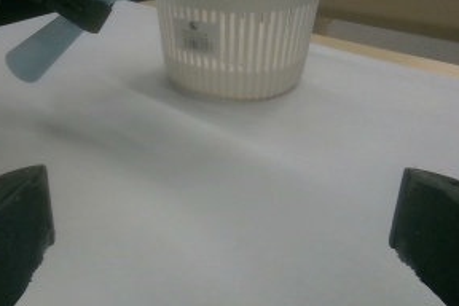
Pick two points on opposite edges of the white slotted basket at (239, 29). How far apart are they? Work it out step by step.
Physical span: about 14.2 cm
Opposite edges: (160, 31), (311, 31)
Apparent span = 311 - 160 = 151 px
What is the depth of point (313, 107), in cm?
32.1
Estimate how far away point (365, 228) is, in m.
0.205
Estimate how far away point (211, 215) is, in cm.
21.7
